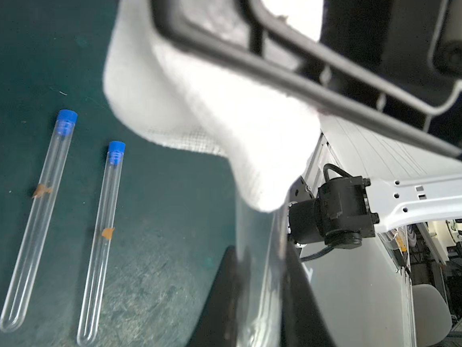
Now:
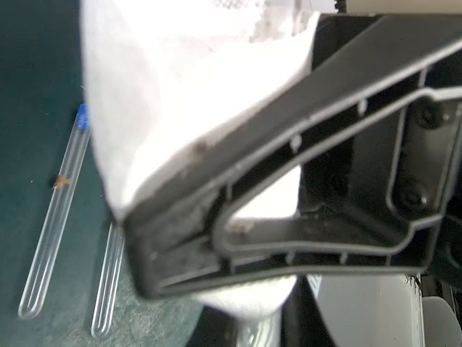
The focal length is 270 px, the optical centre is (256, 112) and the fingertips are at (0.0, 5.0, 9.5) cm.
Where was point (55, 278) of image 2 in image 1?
[37, 289]
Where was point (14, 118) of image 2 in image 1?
out of view
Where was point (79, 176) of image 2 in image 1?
[60, 183]
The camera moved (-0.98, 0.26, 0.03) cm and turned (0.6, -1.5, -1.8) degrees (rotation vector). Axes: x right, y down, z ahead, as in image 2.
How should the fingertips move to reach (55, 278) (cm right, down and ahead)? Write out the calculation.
Same point in image 1: (37, 289)
Lens distortion: small
Without the rotation = (37, 289) rotated by (-0.6, 1.5, 1.8) degrees = (42, 283)
Parallax in x = 42 - 55 = -13 px
Pixels from centre = 42 - 256 = -214 px
Depth = (focal length * move right - pixels from centre * move ahead) / parallax = (270 * (-0.98) - (-214) * 0.03) / (-13) = (-264.6 - (-6.42)) / (-13) = -258.18 / (-13) = 19.9 cm
Right of the camera: about -14.9 cm
Down from the camera: about 11.5 cm
From the fingertips = (right, down, depth) - fingertips = (-14.9, 11.5, 19.9) - (0.0, 5.0, 9.5) = (-14.9, 6.5, 10.4) cm
Would the fingertips close on that exact spot? no
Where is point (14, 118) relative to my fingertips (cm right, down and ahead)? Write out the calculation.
Same point in image 1: out of view, so can't triangulate
Depth: about 22.1 cm
Right of the camera = (x - centre x) * depth / focal length = (14 - 256) * 22.1 / 270 = -19.8 cm
Down from the camera = (y - centre y) * depth / focal length = (118 - 112) * 22.1 / 270 = 0.5 cm
From the fingertips = (right, down, depth) - fingertips = (-19.8, 0.5, 22.1) - (0.0, 5.0, 9.5) = (-19.8, -4.5, 12.6) cm
Would the fingertips close on that exact spot? no
